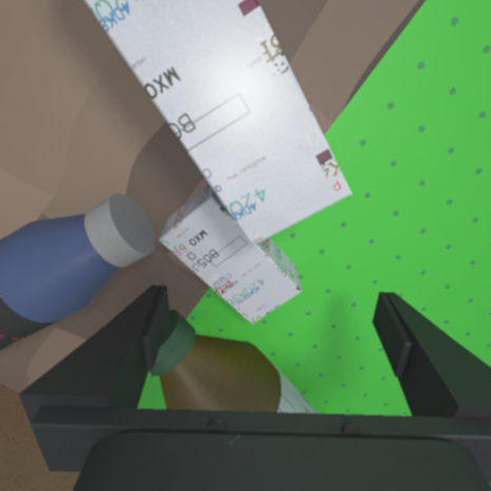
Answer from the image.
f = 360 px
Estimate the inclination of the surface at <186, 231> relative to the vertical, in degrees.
90°
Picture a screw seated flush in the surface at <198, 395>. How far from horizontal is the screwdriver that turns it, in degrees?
56°
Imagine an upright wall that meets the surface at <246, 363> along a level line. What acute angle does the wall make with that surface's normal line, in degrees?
86°
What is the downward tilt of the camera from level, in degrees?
61°
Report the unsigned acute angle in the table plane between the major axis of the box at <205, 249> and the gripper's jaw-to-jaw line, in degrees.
48°
